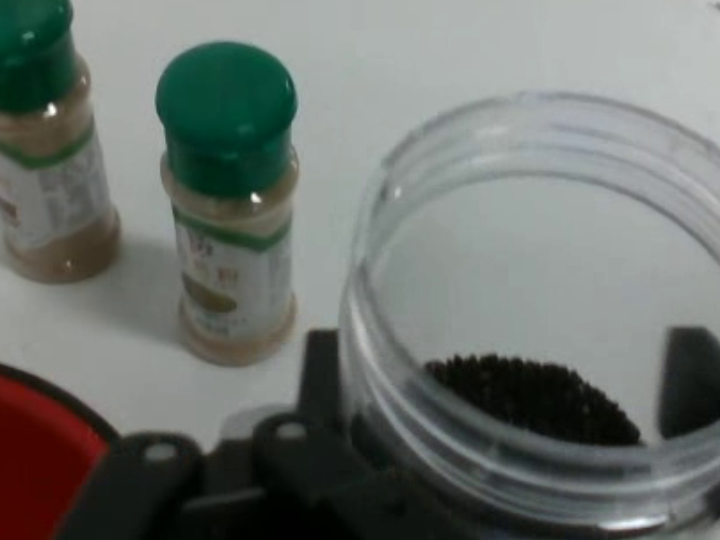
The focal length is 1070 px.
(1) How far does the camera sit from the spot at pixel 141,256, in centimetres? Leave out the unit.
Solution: 36.9
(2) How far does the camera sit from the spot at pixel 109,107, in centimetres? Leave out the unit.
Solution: 41.6
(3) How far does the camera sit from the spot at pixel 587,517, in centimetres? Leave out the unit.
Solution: 14.2
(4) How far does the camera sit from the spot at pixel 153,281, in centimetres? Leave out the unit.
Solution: 36.3
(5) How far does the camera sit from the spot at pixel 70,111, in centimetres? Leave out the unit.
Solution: 31.1
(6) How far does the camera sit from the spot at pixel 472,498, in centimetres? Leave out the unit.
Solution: 14.6
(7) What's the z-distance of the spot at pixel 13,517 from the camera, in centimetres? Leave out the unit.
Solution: 27.8
